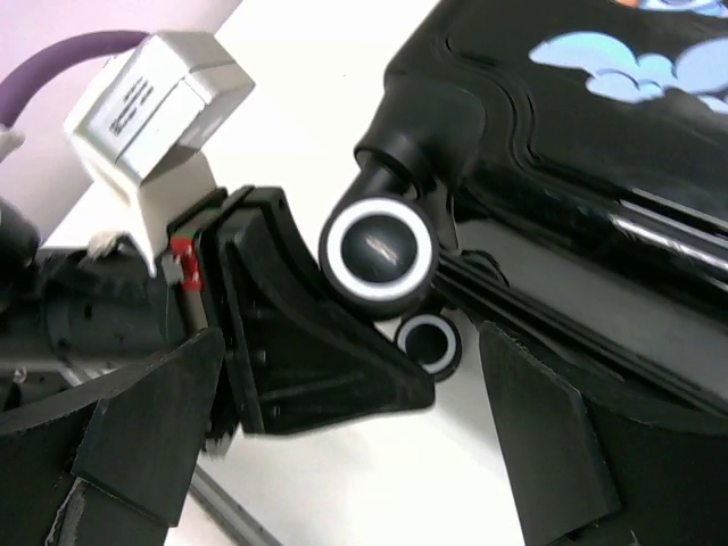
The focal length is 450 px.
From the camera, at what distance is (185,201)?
0.533 feet

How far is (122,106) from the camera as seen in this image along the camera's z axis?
0.133 meters

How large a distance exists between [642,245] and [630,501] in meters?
0.114

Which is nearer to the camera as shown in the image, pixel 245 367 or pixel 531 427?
pixel 531 427

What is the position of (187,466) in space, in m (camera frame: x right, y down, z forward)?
(-0.047, 0.050, 0.119)

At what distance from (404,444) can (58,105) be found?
2.089 feet

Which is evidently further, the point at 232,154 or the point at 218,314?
the point at 232,154

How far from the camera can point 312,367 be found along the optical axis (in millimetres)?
178

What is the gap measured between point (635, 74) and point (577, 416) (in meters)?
0.160

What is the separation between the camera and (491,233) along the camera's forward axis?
200 millimetres

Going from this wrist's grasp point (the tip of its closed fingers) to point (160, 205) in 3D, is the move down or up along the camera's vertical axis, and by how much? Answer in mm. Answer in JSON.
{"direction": "up", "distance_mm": 45}

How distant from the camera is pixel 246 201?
0.565ft

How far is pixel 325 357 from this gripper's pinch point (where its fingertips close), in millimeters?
32

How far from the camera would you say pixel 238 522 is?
1.260ft

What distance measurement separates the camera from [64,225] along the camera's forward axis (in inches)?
24.92

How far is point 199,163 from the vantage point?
0.563 ft

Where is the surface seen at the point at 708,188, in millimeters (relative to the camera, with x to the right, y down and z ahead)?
(117, -32, 149)

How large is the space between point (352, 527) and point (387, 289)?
0.258 m

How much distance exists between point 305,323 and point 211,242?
44 mm

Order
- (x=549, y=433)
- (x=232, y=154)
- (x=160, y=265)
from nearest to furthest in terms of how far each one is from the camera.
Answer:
(x=549, y=433)
(x=160, y=265)
(x=232, y=154)

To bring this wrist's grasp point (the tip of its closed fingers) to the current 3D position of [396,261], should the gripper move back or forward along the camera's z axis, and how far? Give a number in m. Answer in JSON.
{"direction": "forward", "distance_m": 0.038}

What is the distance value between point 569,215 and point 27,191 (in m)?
0.722

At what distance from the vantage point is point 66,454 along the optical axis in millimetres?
73

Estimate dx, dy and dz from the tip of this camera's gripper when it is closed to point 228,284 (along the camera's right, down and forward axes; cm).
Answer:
(-4.2, -1.8, 0.6)

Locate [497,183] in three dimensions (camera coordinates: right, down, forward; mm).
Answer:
(53, -39, 177)

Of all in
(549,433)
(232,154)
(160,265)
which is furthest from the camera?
(232,154)

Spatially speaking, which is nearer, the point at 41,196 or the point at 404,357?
the point at 404,357
